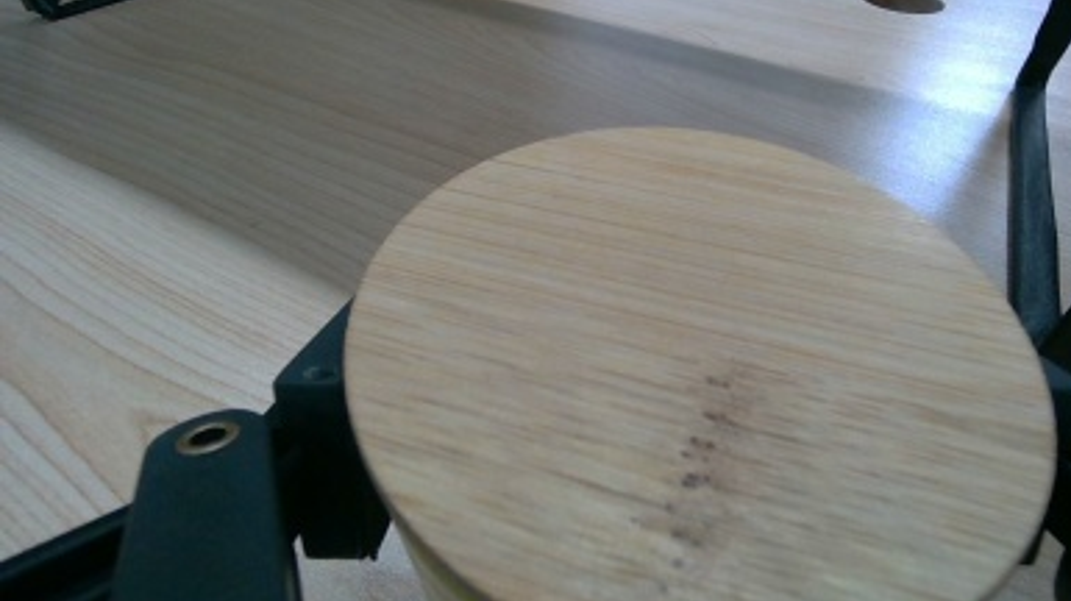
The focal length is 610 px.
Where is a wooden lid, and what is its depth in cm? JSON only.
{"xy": [696, 382], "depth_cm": 6.3}
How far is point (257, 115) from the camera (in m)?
0.249
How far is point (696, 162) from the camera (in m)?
0.088
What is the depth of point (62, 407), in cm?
14.5
